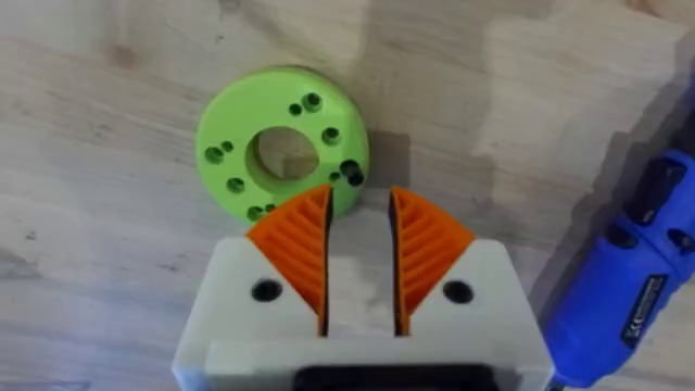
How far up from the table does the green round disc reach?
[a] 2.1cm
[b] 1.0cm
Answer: a
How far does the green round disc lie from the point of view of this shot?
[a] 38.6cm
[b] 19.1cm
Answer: b
